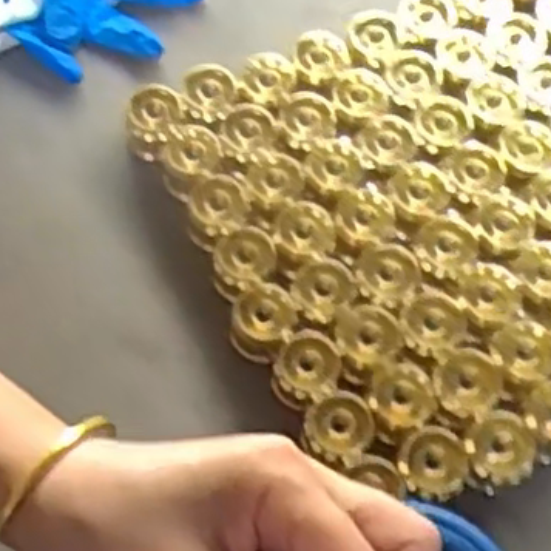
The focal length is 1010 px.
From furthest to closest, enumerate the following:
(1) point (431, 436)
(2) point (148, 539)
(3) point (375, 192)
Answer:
(3) point (375, 192)
(1) point (431, 436)
(2) point (148, 539)

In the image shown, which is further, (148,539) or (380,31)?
(380,31)

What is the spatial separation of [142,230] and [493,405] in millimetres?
196

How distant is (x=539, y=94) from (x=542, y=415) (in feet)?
0.571

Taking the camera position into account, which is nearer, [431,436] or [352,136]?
[431,436]

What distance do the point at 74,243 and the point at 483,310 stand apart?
21.3cm

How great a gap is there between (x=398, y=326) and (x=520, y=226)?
0.085 meters

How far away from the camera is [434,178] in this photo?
0.525 meters

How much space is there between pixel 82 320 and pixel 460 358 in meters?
0.194

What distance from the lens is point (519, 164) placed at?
1.745ft

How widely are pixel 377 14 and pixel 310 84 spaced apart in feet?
0.197

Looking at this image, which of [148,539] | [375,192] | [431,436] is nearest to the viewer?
[148,539]

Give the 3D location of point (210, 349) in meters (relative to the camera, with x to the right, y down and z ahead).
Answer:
(-0.033, 0.038, 0.520)

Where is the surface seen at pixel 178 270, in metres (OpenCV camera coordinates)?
(-0.050, -0.002, 0.523)

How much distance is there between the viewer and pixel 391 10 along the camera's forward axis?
1.839 feet

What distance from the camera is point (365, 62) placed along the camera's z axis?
1.792 ft

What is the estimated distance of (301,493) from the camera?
0.918 feet

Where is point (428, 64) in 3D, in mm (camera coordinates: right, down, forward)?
(83, -115, 546)

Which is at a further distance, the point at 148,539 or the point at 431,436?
the point at 431,436

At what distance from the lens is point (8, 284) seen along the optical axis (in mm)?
534

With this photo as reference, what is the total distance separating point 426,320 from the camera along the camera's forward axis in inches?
19.39

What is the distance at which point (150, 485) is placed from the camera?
288mm

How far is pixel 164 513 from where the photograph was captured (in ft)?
0.928
